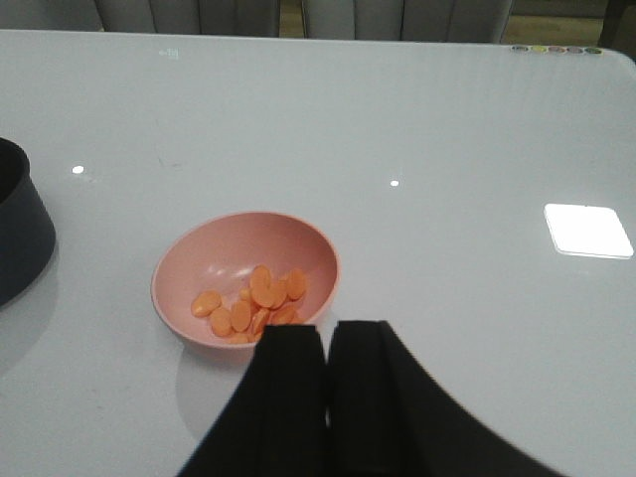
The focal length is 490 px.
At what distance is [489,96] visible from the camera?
68.2 cm

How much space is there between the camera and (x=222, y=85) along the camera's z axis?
2.358 ft

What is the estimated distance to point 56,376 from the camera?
0.36m

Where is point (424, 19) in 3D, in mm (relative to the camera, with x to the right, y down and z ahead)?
(274, -518, 1230)

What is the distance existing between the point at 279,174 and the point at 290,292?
0.19 metres

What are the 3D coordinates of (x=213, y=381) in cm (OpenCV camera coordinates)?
(-7.3, 11.1, 35.3)

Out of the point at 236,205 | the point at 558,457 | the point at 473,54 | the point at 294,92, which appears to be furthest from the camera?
the point at 473,54

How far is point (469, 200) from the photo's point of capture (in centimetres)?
50.9

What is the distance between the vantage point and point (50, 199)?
0.52 meters

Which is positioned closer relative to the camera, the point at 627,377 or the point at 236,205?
the point at 627,377

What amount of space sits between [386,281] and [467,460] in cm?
35.8

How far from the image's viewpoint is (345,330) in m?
0.11

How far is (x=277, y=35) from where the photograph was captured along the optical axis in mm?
1249

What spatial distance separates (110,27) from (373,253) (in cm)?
116.2

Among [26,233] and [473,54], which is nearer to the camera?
[26,233]

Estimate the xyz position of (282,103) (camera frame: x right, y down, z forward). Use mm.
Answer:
(-45, -170, 676)

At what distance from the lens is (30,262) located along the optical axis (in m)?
0.42

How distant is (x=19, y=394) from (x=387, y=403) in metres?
0.35

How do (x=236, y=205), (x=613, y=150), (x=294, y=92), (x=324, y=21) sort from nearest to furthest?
(x=236, y=205), (x=613, y=150), (x=294, y=92), (x=324, y=21)

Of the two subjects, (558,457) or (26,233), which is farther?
(26,233)

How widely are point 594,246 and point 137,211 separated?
44.2cm

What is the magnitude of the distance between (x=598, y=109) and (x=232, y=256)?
0.54 metres

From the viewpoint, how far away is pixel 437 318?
394 millimetres
